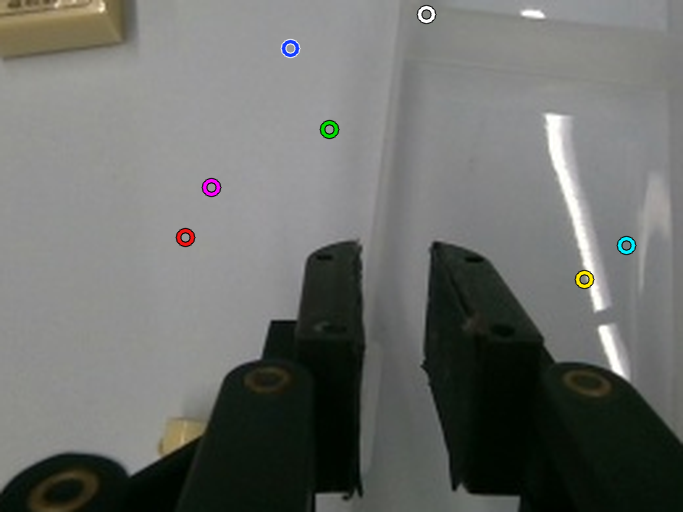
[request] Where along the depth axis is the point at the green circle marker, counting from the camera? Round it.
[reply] 14 cm
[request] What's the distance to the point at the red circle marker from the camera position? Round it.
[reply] 13 cm
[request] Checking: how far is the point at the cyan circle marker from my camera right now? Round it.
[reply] 13 cm
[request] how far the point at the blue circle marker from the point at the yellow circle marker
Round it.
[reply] 9 cm
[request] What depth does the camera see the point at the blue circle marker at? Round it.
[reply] 14 cm
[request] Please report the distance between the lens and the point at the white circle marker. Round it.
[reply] 15 cm
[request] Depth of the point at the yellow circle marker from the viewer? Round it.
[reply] 13 cm
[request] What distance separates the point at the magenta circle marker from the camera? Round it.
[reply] 13 cm
